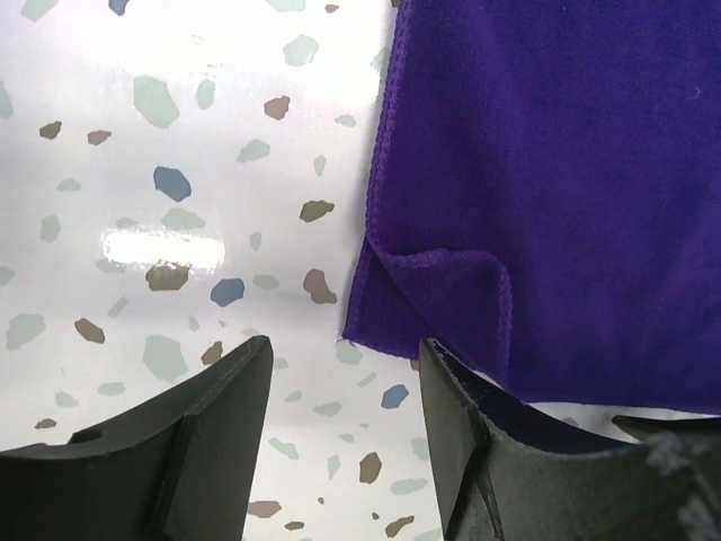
Prompt: How far is the purple towel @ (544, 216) displaced sideways from the gripper fingers?
[a] 9.4 centimeters left [b] 9.4 centimeters right
Response: b

Prompt: Distance from the jaw tips to the purple towel along the approach axis?
[a] 7.9 centimeters [b] 3.7 centimeters
Response: a

